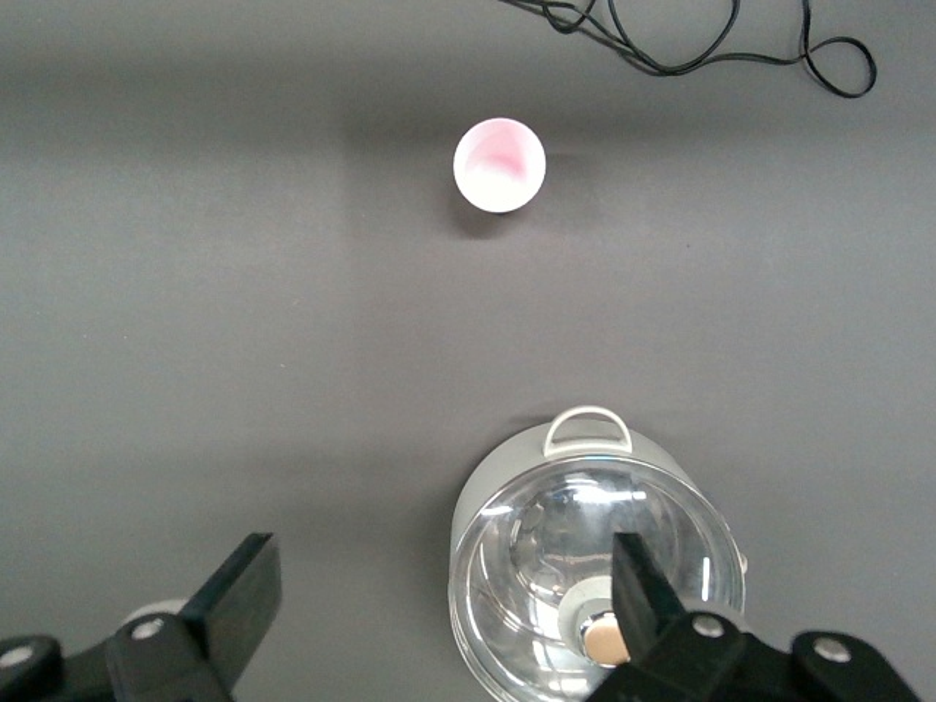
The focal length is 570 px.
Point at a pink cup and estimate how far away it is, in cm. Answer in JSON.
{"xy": [499, 164], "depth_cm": 52.3}
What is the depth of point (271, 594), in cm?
14.7
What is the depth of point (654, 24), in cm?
54.0
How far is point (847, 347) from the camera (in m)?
0.567
